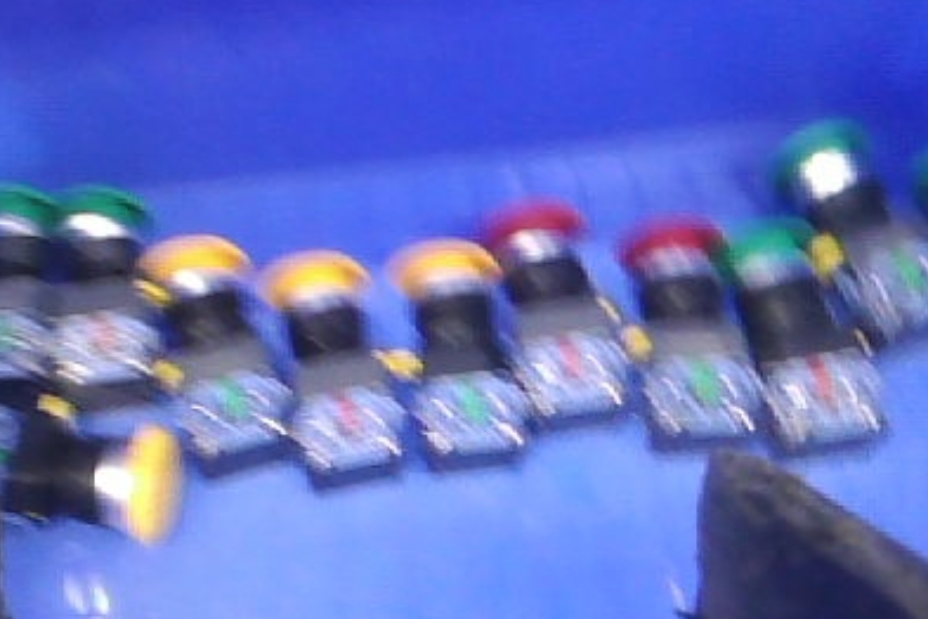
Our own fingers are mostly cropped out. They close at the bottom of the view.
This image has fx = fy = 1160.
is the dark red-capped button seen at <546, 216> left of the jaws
no

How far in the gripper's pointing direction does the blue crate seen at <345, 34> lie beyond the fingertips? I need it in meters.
around 0.303 meters

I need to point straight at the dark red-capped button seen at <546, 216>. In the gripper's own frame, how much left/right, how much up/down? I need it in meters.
0.080 meters to the right, then 0.054 meters down

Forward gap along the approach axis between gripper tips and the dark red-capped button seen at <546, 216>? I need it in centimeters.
around 29.6 centimeters

